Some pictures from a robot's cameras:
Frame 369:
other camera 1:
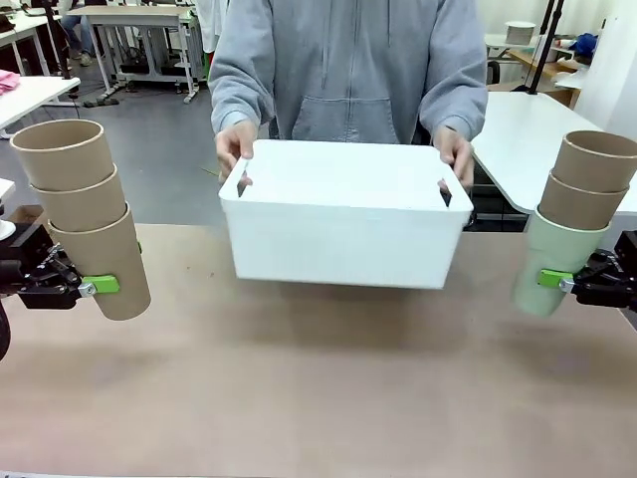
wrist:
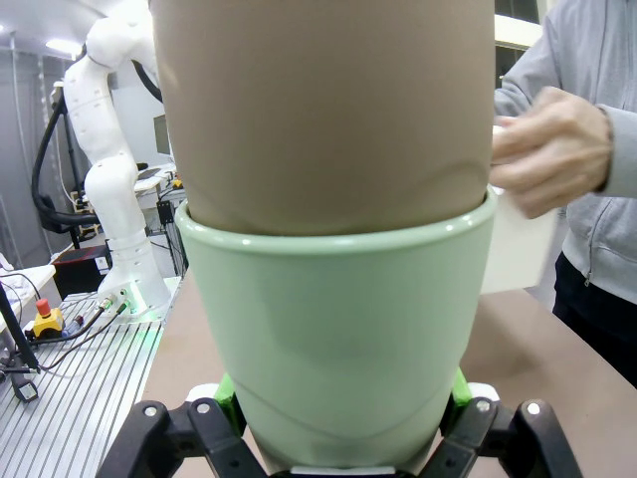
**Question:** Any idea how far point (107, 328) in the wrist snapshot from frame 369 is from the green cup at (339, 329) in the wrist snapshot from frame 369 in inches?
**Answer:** 37.0 inches

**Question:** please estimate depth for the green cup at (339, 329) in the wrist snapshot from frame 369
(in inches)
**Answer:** 2.6 inches

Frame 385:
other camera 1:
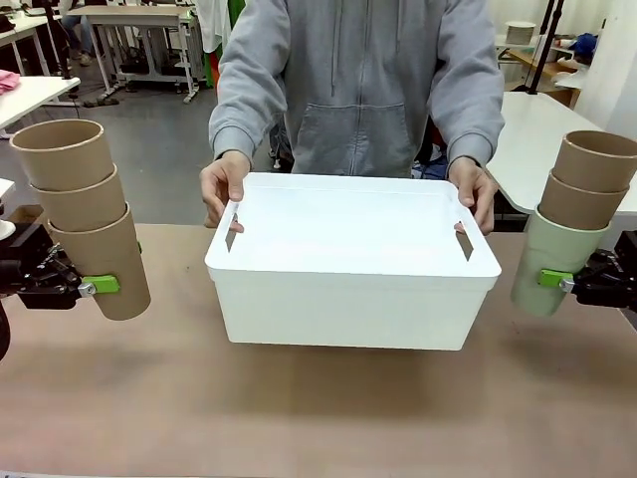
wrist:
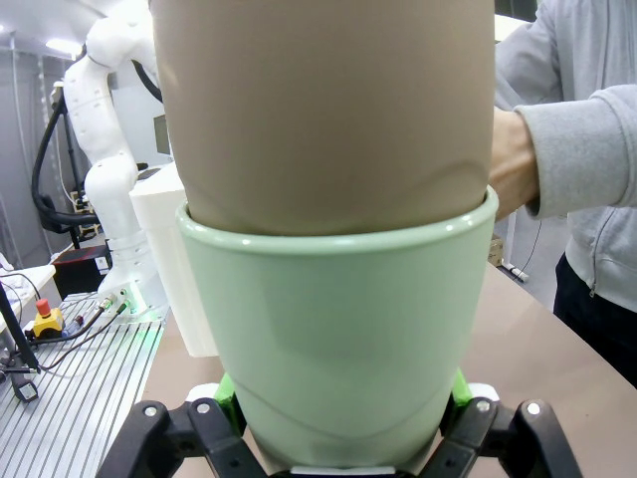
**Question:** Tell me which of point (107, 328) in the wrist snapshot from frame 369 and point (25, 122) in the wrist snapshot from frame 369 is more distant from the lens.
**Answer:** point (25, 122) in the wrist snapshot from frame 369

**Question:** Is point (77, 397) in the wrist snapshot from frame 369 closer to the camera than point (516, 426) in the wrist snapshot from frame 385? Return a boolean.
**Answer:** false

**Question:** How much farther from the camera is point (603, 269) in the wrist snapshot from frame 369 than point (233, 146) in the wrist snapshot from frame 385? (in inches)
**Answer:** 15.8 inches

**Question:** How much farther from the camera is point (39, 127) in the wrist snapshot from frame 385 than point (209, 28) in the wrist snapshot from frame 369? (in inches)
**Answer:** 126.7 inches

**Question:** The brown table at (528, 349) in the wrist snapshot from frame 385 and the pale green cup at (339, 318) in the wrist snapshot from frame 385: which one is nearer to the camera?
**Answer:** the pale green cup

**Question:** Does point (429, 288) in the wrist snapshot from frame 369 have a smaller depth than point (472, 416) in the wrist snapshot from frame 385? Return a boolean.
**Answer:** true

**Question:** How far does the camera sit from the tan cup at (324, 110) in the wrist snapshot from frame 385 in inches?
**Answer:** 2.1 inches

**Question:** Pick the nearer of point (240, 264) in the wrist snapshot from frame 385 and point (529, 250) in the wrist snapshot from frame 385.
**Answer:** point (240, 264) in the wrist snapshot from frame 385

